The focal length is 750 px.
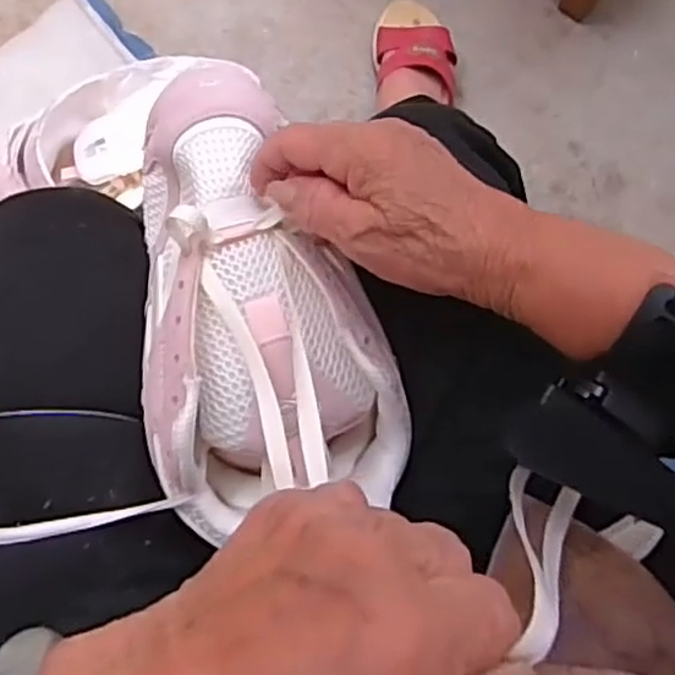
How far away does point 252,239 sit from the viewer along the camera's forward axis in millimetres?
343

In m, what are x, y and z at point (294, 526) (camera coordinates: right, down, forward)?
(-0.013, 0.047, 0.222)

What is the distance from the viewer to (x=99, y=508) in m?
0.340

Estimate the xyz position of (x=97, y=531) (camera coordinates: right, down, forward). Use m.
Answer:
(-0.103, 0.076, 0.344)

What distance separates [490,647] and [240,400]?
154mm

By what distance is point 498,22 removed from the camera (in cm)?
83.2

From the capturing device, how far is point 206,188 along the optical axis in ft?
1.116

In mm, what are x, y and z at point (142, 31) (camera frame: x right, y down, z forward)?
(-231, -361, 815)

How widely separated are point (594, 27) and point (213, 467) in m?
0.736

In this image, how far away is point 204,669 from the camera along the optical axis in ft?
0.661

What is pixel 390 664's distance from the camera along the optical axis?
19.6cm

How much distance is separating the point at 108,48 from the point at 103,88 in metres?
0.198

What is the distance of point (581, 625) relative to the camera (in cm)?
35.6

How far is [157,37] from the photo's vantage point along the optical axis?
81.5 centimetres

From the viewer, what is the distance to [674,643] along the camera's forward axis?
34.7 centimetres
